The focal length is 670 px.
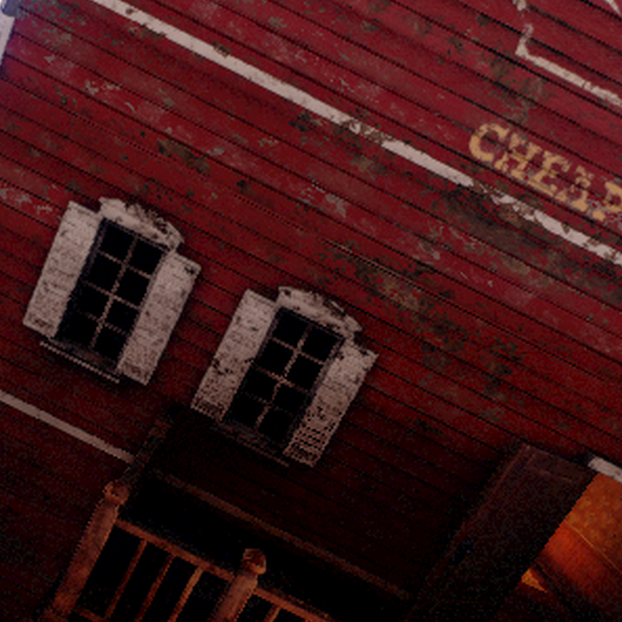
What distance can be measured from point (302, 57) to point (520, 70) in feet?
6.42

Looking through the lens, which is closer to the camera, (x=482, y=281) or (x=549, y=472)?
(x=549, y=472)

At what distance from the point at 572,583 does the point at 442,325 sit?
6307 mm

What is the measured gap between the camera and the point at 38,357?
6.95 metres

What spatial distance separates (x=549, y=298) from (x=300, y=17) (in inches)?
139

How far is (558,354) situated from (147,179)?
14.6 ft

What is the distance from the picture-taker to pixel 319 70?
6.92m

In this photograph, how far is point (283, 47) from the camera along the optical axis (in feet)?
22.6

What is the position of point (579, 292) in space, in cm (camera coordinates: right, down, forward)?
(250, -8, 722)

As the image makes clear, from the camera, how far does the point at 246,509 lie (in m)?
7.19

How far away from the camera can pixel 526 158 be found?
7.08 m

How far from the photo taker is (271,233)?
6.99m

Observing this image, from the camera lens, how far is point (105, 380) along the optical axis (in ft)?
23.0

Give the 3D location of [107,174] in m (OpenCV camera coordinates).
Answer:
(-2.07, -1.32, 6.86)

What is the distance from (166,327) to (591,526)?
325 inches

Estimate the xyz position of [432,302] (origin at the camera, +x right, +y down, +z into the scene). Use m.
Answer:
(1.14, -0.01, 7.13)

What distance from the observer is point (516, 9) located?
700 centimetres

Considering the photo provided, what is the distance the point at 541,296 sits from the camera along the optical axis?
7180 millimetres

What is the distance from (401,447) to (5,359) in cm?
438

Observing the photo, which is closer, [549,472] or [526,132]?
[549,472]
